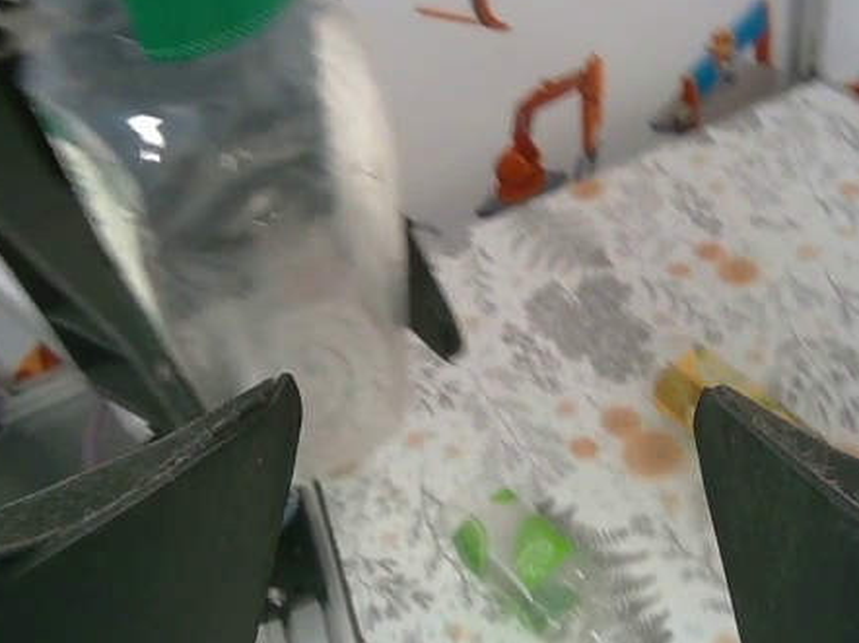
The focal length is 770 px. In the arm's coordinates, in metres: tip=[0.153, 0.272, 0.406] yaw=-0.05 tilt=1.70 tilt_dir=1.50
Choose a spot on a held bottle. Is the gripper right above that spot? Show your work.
Held bottle: at (220, 129)
Where the gripper would land: below the picture
Offset right in the picture ≈ -0.039 m
Offset up in the picture ≈ 0.023 m
Picture right, in the arm's axes = (cos(yaw), sin(yaw)) = (cos(-0.05), sin(-0.05)) = (0.999, -0.050)
Picture up, in the arm's axes = (-sin(yaw), cos(yaw)) = (0.050, 0.999)
Move = offset right * picture right + offset up * picture up = -0.039 * (0.999, -0.050) + 0.023 * (0.050, 0.999) = (-0.038, 0.025) m
Target = tip + move = (0.153, 0.272) + (-0.038, 0.025) = (0.115, 0.297) m
Length of the move = sqrt((-0.038)^2 + 0.025^2) = 0.045 m
Lined up (within 0.02 m)? 0.045 >= 0.02, so no
